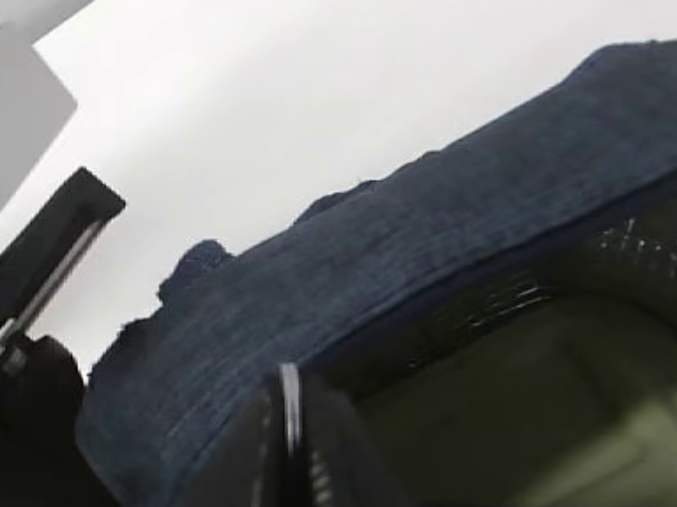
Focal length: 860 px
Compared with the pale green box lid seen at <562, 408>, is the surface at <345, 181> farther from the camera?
yes
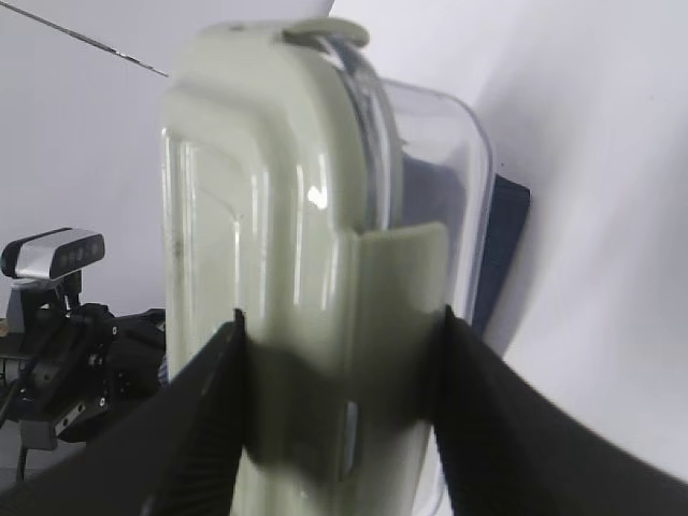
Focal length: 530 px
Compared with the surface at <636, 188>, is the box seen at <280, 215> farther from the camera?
no
